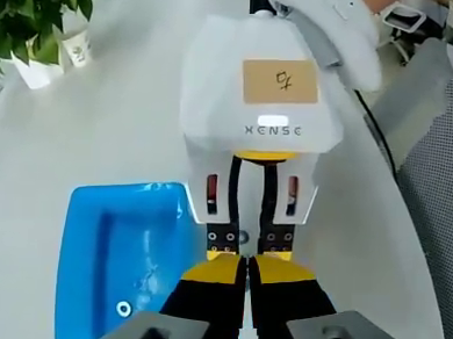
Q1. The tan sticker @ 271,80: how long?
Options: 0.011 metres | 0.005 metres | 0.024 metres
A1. 0.024 metres

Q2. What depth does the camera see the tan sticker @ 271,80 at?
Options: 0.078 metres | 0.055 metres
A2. 0.078 metres

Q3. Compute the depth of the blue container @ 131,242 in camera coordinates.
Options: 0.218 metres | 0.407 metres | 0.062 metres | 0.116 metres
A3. 0.218 metres

